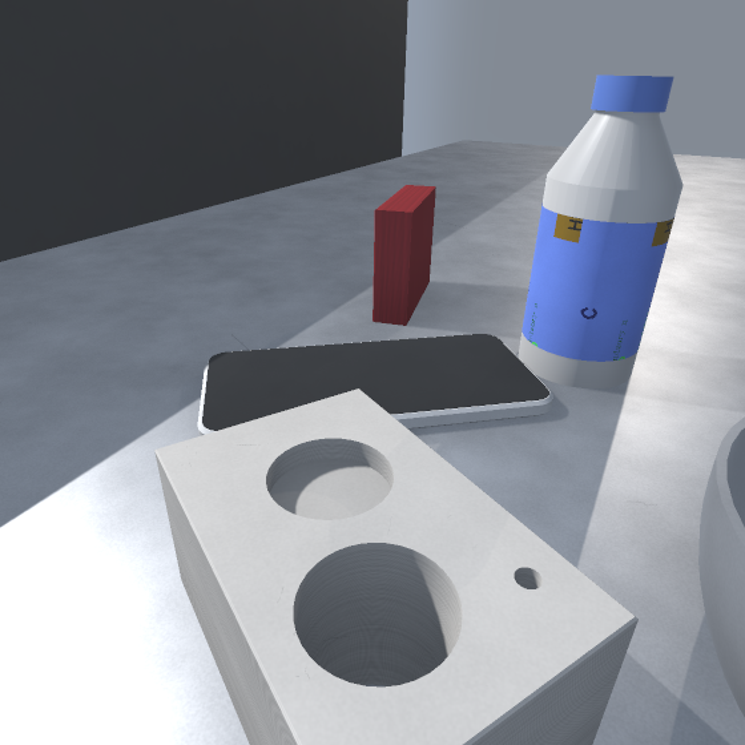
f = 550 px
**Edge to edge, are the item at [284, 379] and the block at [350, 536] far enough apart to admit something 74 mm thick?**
no

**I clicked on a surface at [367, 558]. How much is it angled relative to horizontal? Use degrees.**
about 90°

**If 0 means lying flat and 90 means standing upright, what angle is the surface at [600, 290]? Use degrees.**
about 90°

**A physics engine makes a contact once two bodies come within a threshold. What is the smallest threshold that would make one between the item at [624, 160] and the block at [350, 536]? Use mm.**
about 132 mm

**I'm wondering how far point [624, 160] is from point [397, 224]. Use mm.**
about 121 mm

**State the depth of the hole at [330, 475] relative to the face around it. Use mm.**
about 7 mm

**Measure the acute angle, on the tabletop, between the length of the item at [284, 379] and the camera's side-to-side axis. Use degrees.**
about 12°

